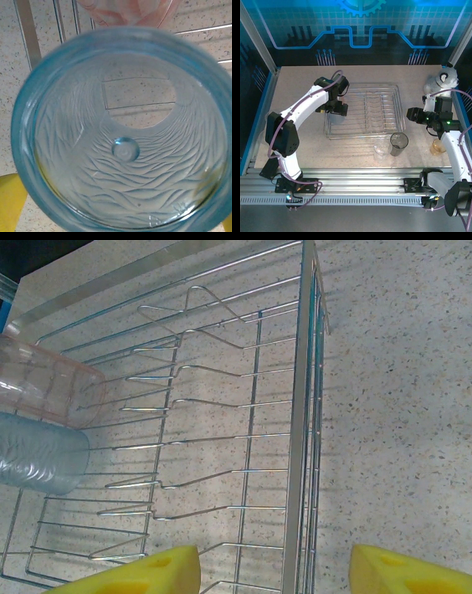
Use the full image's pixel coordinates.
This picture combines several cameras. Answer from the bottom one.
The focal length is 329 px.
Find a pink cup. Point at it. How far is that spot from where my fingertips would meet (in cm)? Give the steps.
Where the fingertips would meet: at (273, 561), depth ≈ 9.3 cm
Pink cup: at (50, 390), depth ≈ 36.9 cm
Forward = object depth - fingertip depth = 36.9 - 9.3 = 27.6 cm
Right of the fingertips ≈ -25.0 cm
Down from the fingertips ≈ -9.1 cm
Total distance = √(forward² + right² + down²) = √(27.6² + (-25.0)² + (-9.1)²) = 38.3 cm
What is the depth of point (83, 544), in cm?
39.3
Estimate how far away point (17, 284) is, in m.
0.760
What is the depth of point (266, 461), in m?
0.305
